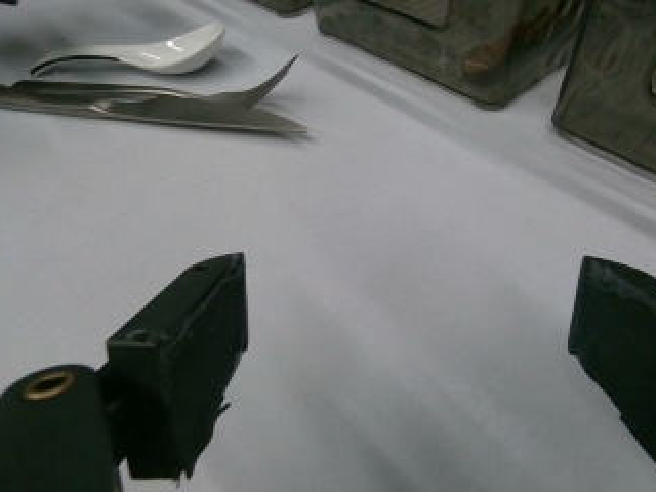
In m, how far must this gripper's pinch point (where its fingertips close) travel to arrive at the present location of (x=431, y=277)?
0.05

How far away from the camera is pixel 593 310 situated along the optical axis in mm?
85

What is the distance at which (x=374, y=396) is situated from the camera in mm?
136

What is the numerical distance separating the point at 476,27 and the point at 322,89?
90mm

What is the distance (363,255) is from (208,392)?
0.10 meters

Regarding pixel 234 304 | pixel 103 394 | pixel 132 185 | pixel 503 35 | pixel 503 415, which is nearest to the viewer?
pixel 103 394

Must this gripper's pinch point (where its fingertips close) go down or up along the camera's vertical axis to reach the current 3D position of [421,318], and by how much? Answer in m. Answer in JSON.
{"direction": "down", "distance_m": 0.018}

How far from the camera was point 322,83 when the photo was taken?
25.9 cm

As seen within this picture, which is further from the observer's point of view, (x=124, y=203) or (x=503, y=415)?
(x=124, y=203)

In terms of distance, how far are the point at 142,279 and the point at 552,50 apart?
22.6 cm

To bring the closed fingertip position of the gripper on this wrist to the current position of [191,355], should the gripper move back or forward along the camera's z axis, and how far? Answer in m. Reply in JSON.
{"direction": "back", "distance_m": 0.040}

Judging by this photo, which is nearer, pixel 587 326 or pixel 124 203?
pixel 587 326

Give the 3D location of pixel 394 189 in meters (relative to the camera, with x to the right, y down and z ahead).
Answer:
(0.030, -0.025, 0.194)

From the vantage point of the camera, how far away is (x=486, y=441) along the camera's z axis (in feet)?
0.40

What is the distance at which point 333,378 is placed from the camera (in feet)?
0.47

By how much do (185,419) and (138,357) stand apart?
13 millimetres

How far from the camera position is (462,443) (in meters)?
0.12

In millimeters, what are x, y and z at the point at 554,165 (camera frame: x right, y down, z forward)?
(102, -36, 192)

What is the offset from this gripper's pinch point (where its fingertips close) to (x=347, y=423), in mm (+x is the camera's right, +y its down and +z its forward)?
(-12, 46, 21)

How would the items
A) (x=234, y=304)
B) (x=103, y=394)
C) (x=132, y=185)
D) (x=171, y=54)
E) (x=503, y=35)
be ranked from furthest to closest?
(x=171, y=54) > (x=132, y=185) > (x=503, y=35) > (x=234, y=304) > (x=103, y=394)

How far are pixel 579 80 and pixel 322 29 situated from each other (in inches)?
6.85

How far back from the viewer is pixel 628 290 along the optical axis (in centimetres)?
7.6

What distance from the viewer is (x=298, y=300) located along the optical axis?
0.536 ft

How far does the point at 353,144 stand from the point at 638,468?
0.552 ft

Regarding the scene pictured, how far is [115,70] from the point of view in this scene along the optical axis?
297 millimetres

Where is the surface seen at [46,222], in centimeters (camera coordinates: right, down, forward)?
(-12.6, -1.1, 20.9)

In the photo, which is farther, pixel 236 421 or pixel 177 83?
pixel 177 83
